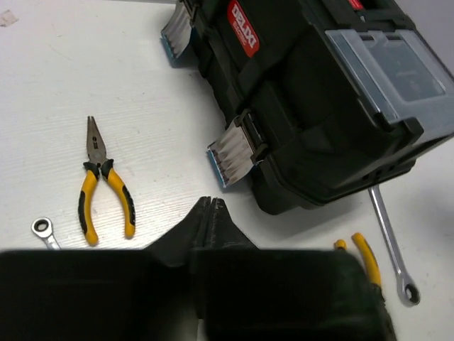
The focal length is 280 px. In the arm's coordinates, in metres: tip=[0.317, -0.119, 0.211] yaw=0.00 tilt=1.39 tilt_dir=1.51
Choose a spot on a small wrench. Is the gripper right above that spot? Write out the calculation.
Small wrench: at (407, 290)
Going straight down, the gripper lands at: (157, 266)
Error right in the picture ~ -0.012 m, ignoring height (the point only appears right of the landing spot because of the viewpoint)
Error up in the picture ~ -0.054 m
Picture right, in the arm's axes = (cos(yaw), sin(yaw)) = (cos(0.00), sin(0.00)) = (1.000, 0.000)
Picture up, in the arm's axes = (-sin(yaw), cos(yaw)) = (0.000, 1.000)
Move = error right * picture right + error up * picture up = -0.012 * (1.000, 0.000) + (-0.054) * (0.000, 1.000) = (-0.012, -0.054) m
Target = tip + move = (0.317, -0.119) + (-0.012, -0.054) = (0.305, -0.173) m
Distance to move = sqrt((-0.012)**2 + (-0.054)**2) = 0.055 m
Lined up (within 0.02 m)? 0.055 >= 0.02, so no
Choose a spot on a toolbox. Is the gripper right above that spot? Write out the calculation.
Toolbox: at (336, 94)
Going straight down, the gripper lands at: (157, 266)
Error right in the picture ~ 0.111 m
Error up in the picture ~ 0.118 m
Picture right, in the arm's axes = (cos(yaw), sin(yaw)) = (cos(0.00), sin(0.00)) = (1.000, 0.000)
Picture up, in the arm's axes = (-sin(yaw), cos(yaw)) = (0.000, 1.000)
Move = error right * picture right + error up * picture up = 0.111 * (1.000, 0.000) + 0.118 * (0.000, 1.000) = (0.111, 0.118) m
Target = tip + move = (0.317, -0.119) + (0.111, 0.118) = (0.428, -0.001) m
Distance to move = sqrt(0.111**2 + 0.118**2) = 0.162 m
Lined up (within 0.02 m)? 0.162 >= 0.02, so no
